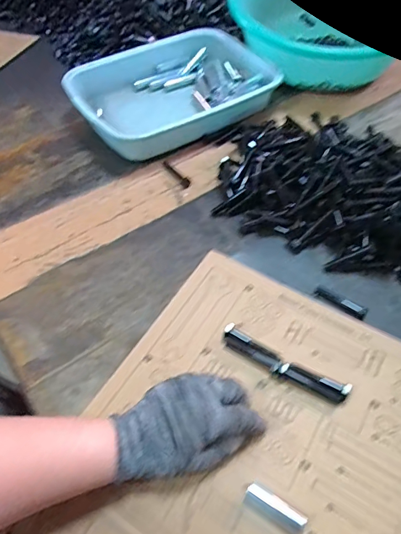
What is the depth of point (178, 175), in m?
0.600
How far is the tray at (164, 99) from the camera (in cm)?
67.5
